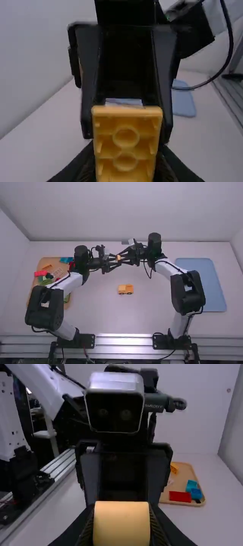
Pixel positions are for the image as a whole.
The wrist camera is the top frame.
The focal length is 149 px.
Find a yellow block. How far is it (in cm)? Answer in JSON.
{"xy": [126, 150], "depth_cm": 7.0}
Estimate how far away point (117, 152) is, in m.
0.071
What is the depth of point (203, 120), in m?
0.518
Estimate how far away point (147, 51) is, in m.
0.127
